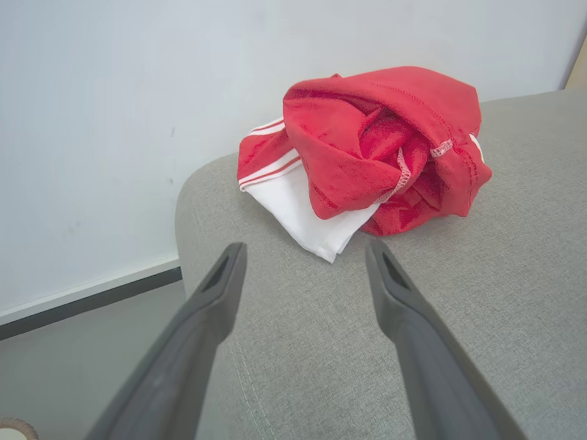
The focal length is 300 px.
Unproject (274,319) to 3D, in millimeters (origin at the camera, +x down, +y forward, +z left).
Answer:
(80, 239, 15)

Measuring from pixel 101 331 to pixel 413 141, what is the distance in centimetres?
67.8

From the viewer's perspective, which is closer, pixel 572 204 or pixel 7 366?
pixel 572 204

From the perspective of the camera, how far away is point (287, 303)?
245mm

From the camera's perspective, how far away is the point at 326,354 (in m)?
0.205

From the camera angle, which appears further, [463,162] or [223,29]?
[223,29]

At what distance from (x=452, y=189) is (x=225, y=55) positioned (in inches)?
18.43

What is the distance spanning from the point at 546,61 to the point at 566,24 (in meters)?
0.097

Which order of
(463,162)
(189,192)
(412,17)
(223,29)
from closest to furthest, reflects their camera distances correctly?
1. (463,162)
2. (189,192)
3. (223,29)
4. (412,17)

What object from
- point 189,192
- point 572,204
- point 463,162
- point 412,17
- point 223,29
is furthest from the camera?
point 412,17

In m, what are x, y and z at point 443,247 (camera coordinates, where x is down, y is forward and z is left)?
(0.024, 0.249, -0.130)

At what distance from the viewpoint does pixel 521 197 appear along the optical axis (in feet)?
0.939

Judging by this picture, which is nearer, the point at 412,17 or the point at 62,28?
the point at 62,28

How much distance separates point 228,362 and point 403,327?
0.654 feet

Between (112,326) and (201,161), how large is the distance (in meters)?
0.383

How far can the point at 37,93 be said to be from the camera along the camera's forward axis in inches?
18.49

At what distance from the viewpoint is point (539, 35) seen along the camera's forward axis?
0.757 m

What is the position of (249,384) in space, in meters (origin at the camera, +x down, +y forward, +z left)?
(0.121, 0.215, 0.033)

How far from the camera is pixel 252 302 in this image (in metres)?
0.258

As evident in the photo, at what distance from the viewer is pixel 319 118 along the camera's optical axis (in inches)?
9.63

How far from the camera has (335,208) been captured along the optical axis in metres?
0.228

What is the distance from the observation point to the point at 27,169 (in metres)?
0.510

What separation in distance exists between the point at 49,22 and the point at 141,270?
0.444 metres
